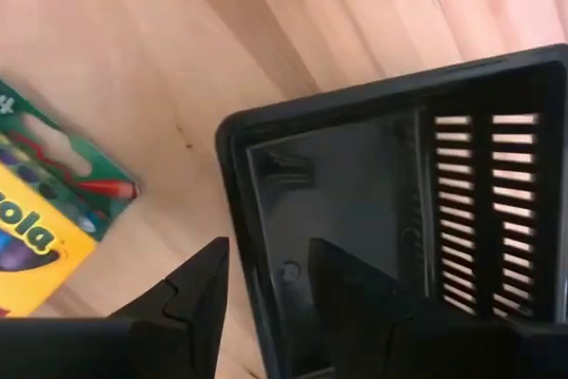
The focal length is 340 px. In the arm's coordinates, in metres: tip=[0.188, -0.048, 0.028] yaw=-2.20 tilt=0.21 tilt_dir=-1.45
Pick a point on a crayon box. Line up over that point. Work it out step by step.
Crayon box: at (12, 216)
Where the gripper would land: (251, 213)
Gap right in the picture ≈ -0.084 m
Gap up in the picture ≈ 0.010 m
Picture right, in the arm's axes = (cos(yaw), sin(yaw)) = (cos(-2.20), sin(-2.20)) = (-0.589, -0.808)
Picture up, in the arm's axes = (-sin(yaw), cos(yaw)) = (0.808, -0.589)
Move = gap right * picture right + gap up * picture up = -0.084 * (-0.589, -0.808) + 0.010 * (0.808, -0.589) = (0.058, 0.062) m
Goal = tip + move = (0.188, -0.048) + (0.058, 0.062) = (0.246, 0.014) m
Distance to move = sqrt(0.058^2 + 0.062^2) = 0.085 m
Lined up before moving (within 0.02 m)? 0.085 >= 0.02, so no
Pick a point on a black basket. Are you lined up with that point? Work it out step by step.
Black basket: at (410, 167)
Where the gripper would land: (251, 213)
Gap right in the picture ≈ 0.077 m
Gap up in the picture ≈ 0.019 m
Picture right, in the arm's axes = (cos(yaw), sin(yaw)) = (cos(-2.20), sin(-2.20)) = (-0.589, -0.808)
Picture up, in the arm's axes = (-sin(yaw), cos(yaw)) = (0.808, -0.589)
Move = gap right * picture right + gap up * picture up = 0.077 * (-0.589, -0.808) + 0.019 * (0.808, -0.589) = (-0.030, -0.073) m
Goal = tip + move = (0.188, -0.048) + (-0.030, -0.073) = (0.158, -0.121) m
Distance to move = sqrt((-0.030)^2 + (-0.073)^2) = 0.079 m
Lined up (within 0.02 m)? 0.079 >= 0.02, so no
